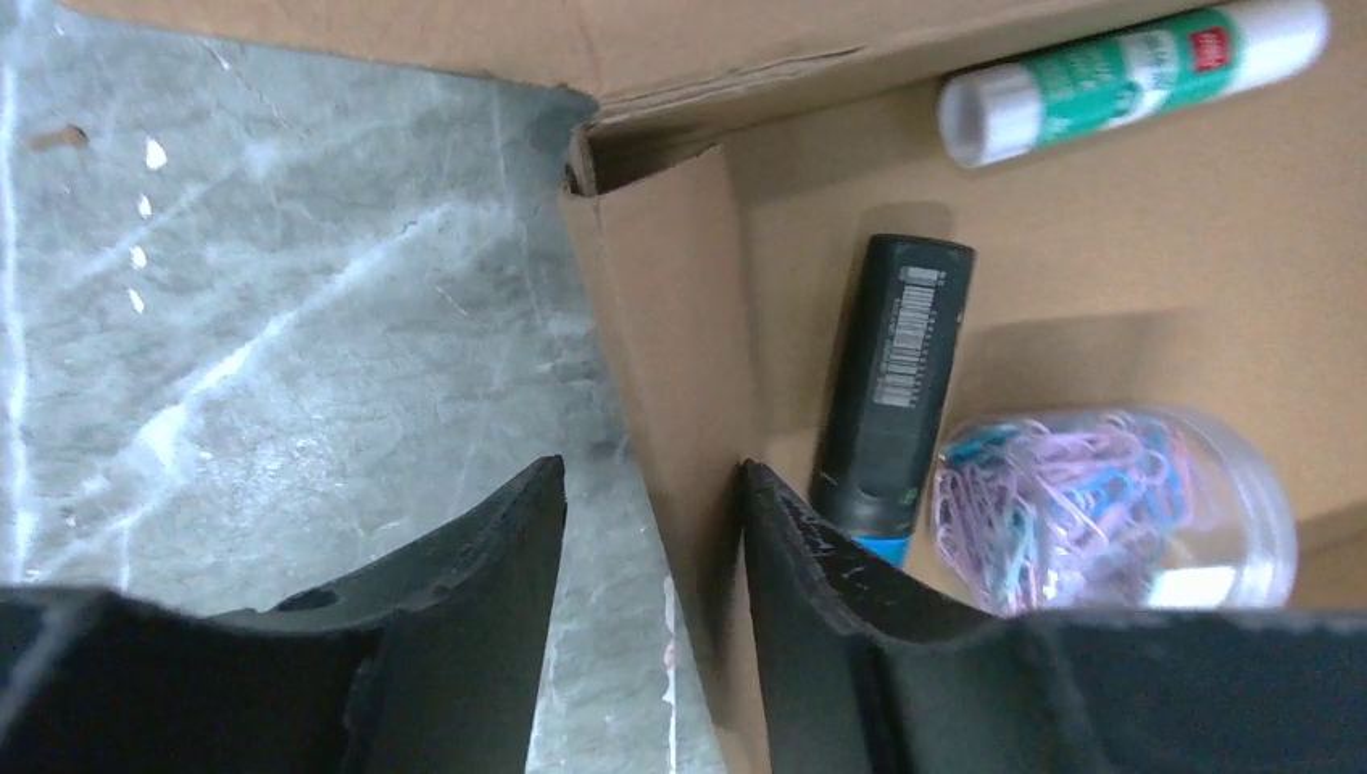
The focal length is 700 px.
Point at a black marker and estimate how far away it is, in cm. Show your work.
Location: (918, 270)
Edges: (838, 384), (941, 407)
Size in the image = sqrt((941 - 838)**2 + (407 - 384)**2) = 106 px
Physical size ~ 2.6 cm
Distance from the camera = focal length * physical size / size in the image = 700 * 2.6 / 106 = 17.2 cm
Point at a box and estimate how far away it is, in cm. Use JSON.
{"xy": [1164, 234], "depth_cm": 18.2}
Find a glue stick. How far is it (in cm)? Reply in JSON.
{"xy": [1203, 55], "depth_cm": 14.6}
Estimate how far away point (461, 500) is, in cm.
17.0
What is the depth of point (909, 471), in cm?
17.2
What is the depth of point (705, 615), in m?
0.13
